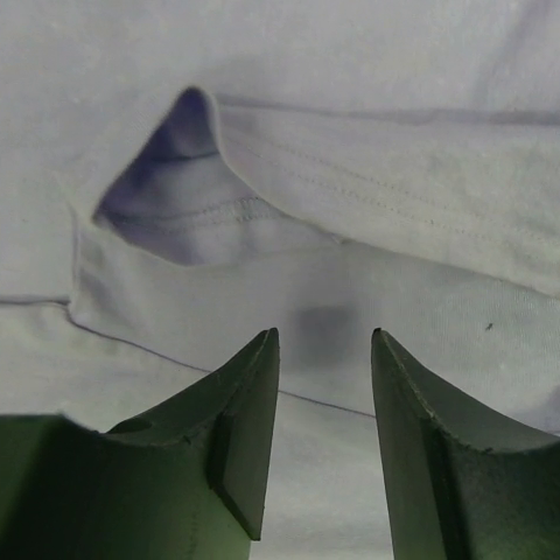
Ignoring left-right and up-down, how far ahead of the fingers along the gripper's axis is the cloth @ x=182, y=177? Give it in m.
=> 0.043 m
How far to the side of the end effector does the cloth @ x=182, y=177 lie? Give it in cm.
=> left 4.7 cm
